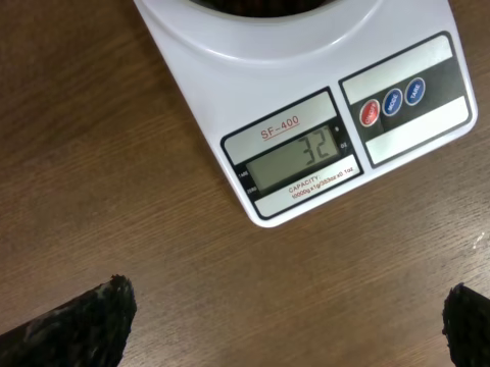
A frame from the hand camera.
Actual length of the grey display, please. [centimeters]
It's 5.1 centimeters long.
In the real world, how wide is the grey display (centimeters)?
roughly 1.7 centimeters
